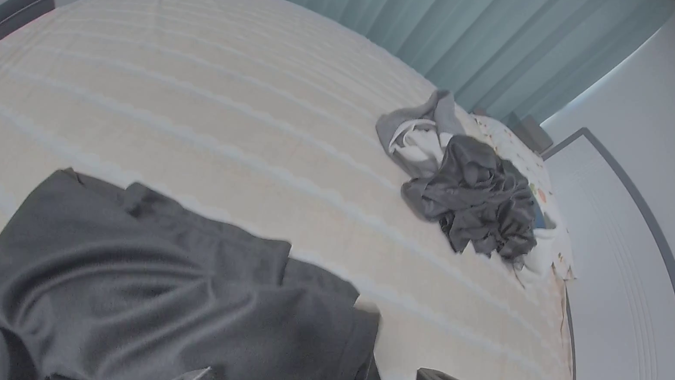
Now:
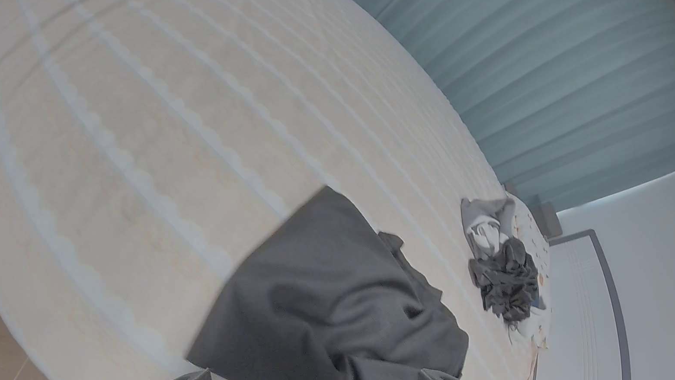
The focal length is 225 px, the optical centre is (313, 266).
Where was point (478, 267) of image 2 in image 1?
[413, 189]
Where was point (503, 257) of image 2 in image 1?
[456, 165]
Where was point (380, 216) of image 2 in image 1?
[163, 166]
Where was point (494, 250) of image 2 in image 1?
[437, 160]
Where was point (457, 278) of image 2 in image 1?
[371, 217]
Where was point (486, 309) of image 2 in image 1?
[459, 250]
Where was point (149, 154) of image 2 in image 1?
out of view
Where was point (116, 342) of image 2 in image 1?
out of view
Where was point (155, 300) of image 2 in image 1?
out of view
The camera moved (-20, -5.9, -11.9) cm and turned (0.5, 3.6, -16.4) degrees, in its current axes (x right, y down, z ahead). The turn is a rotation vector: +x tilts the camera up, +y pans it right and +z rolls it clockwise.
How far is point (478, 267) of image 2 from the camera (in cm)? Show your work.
Match in image 1: (413, 189)
Lens distortion: too large to triangulate
Depth by eye ≈ 38.9 cm
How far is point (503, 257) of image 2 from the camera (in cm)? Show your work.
Match in image 1: (456, 165)
Lens distortion: too large to triangulate
Depth by eye ≈ 39.0 cm
